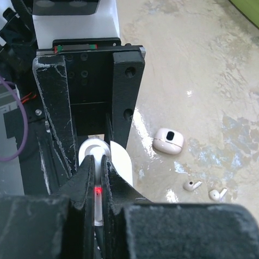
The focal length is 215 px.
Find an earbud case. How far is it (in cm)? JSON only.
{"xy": [168, 141], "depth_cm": 38.6}
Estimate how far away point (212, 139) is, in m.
0.401
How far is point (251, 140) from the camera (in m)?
0.388
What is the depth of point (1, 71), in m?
0.396
